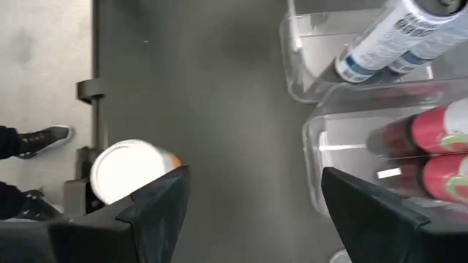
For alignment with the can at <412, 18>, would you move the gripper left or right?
right

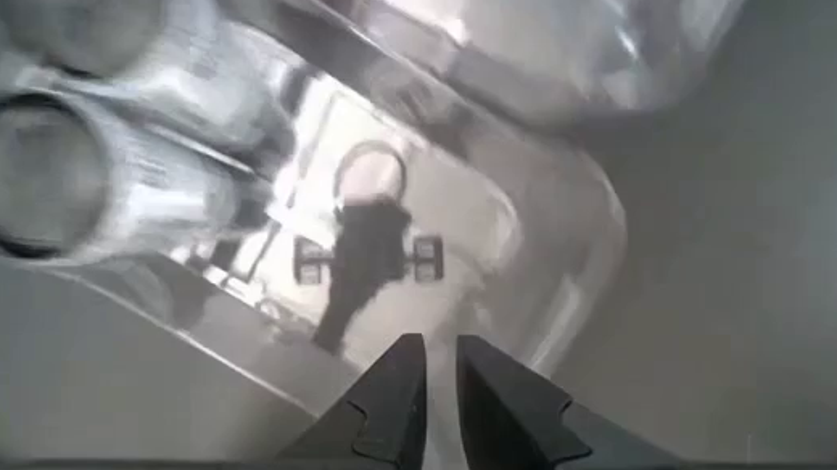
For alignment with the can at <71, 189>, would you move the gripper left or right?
left

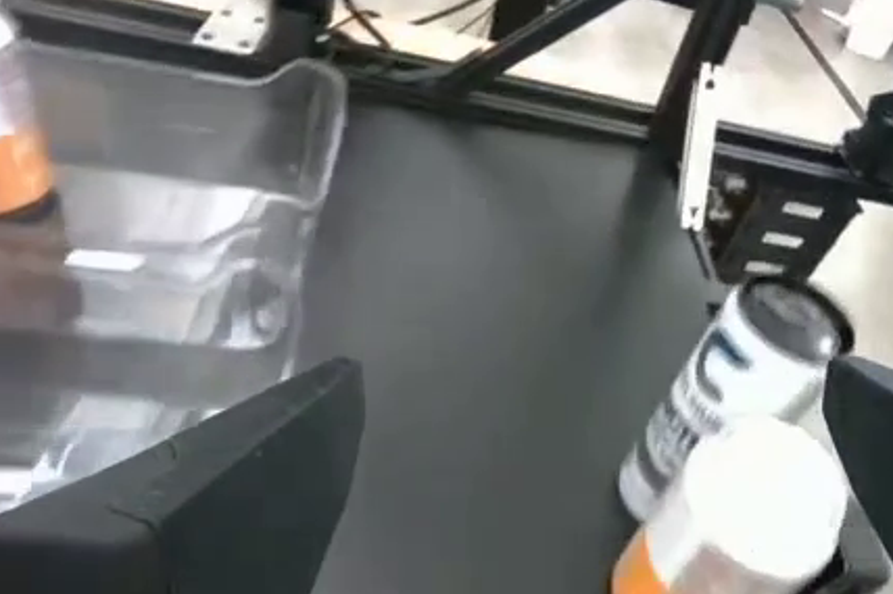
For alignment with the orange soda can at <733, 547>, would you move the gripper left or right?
right

